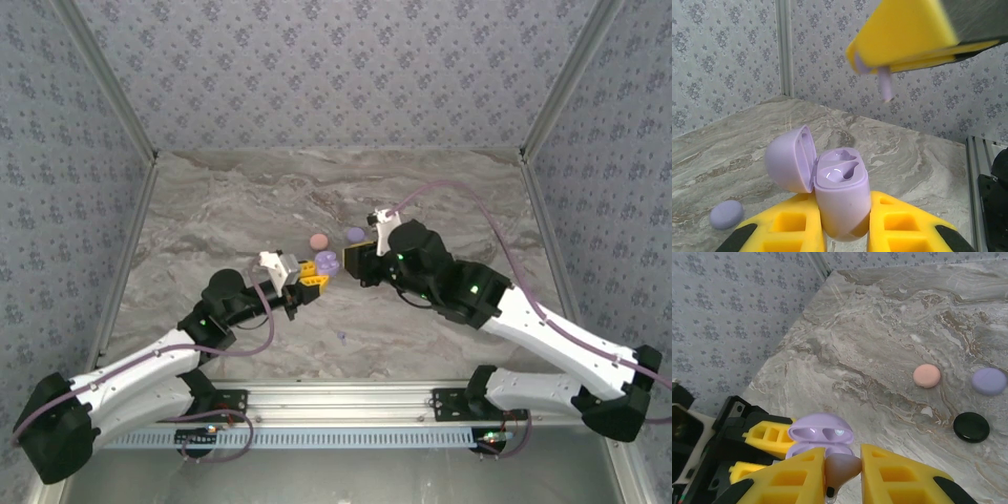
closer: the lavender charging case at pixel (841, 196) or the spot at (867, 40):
the lavender charging case at pixel (841, 196)
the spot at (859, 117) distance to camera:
28.6 in
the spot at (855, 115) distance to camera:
29.0 in
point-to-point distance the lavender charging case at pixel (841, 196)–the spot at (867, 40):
2.6 in
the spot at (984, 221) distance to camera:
14.6 in
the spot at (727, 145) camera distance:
20.8 in
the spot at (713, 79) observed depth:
24.4 in
